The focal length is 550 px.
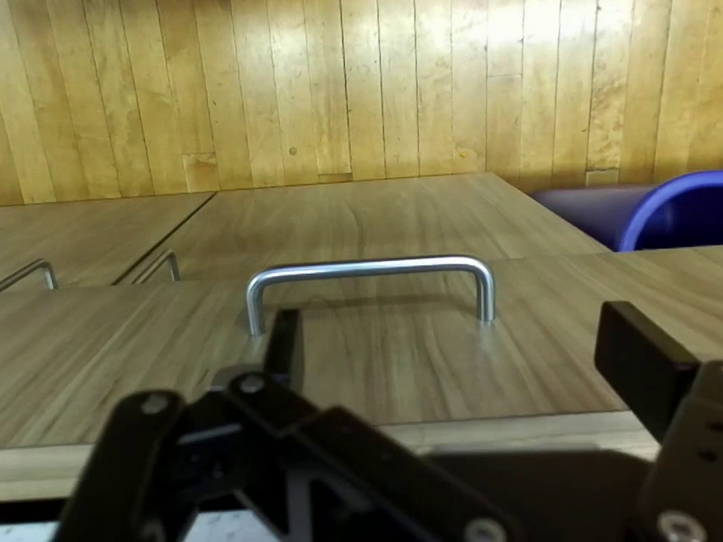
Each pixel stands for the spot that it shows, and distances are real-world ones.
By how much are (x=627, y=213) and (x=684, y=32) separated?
59.3 cm

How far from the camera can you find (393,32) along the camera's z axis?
2.886 feet

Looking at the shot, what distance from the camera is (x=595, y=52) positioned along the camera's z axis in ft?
2.952

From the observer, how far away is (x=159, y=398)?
0.351 ft

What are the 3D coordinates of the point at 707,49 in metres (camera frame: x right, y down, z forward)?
(0.563, -0.362, 0.906)

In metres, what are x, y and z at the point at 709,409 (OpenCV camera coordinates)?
(0.059, 0.024, 0.096)

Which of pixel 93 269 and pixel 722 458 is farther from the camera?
pixel 93 269

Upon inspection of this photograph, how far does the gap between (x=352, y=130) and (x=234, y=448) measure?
864 mm

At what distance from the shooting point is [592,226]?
57.0cm

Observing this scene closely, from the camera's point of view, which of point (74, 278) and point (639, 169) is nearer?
point (74, 278)

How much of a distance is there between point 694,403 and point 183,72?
0.933m

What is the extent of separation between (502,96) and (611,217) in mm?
457

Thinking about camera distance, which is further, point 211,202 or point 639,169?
point 639,169

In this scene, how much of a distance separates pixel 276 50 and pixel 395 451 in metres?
0.897

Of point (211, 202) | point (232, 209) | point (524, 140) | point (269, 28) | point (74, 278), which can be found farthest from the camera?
point (524, 140)

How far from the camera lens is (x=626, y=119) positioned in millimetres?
937

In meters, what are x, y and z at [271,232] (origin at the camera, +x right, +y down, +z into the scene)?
(-0.102, -0.044, 0.621)

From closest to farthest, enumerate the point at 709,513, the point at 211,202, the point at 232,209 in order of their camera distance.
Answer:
the point at 709,513 < the point at 232,209 < the point at 211,202

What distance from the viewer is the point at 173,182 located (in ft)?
3.109

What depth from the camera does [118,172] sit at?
3.080ft

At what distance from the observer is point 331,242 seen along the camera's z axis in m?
0.571

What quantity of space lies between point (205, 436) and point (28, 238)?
67.6 centimetres

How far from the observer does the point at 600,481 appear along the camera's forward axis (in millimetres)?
88
